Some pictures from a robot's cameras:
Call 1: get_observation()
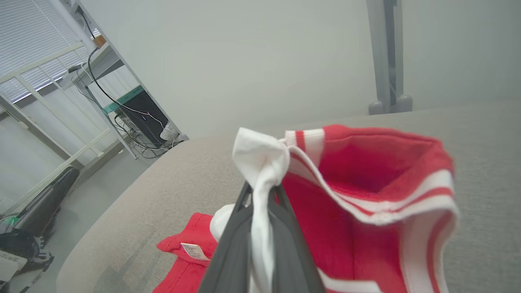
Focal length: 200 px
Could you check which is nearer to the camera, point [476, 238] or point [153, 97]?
point [476, 238]
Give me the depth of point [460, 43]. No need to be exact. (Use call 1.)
approx. 17 in
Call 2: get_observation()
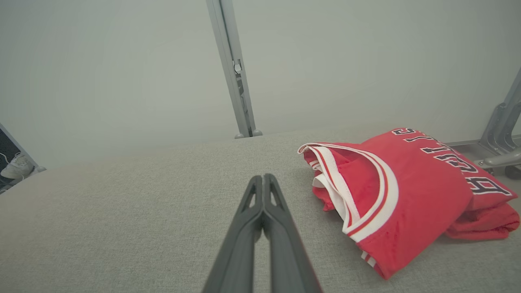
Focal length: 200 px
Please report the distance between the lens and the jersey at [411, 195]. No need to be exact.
approx. 8 in
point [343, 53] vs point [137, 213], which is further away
point [343, 53]
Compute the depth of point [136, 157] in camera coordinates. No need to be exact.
approx. 20 in
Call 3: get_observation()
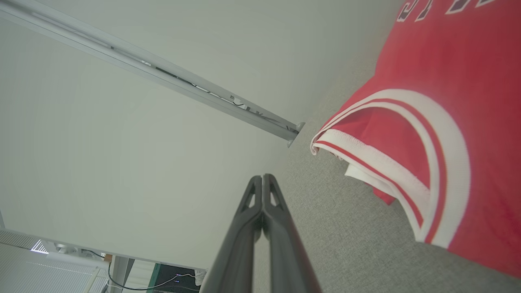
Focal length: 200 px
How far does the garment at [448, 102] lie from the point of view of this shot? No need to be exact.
approx. 5 in
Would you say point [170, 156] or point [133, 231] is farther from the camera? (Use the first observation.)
point [170, 156]
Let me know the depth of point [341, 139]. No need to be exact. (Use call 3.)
approx. 7 in
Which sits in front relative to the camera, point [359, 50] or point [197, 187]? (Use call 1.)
point [197, 187]
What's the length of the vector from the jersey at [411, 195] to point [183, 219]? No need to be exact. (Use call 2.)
approx. 11 in
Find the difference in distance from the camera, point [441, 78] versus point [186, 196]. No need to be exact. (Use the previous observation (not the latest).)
approx. 14 in
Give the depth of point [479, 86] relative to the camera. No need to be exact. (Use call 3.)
approx. 4 in
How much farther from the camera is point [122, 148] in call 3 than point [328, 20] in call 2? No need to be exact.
6 in
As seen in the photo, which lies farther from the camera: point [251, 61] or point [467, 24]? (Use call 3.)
point [251, 61]
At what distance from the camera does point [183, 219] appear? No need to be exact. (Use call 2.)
approx. 12 in
